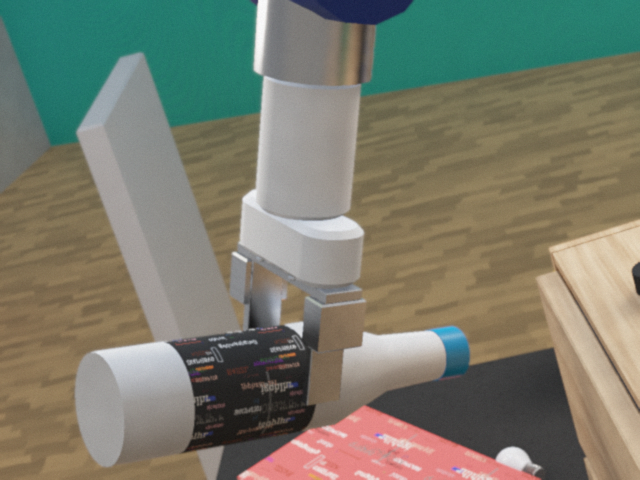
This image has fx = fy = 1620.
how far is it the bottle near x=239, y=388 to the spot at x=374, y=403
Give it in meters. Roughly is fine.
0.6 metres
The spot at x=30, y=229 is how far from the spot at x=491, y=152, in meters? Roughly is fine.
1.4 metres
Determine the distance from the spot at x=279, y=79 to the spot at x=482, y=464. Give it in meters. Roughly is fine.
0.5 metres
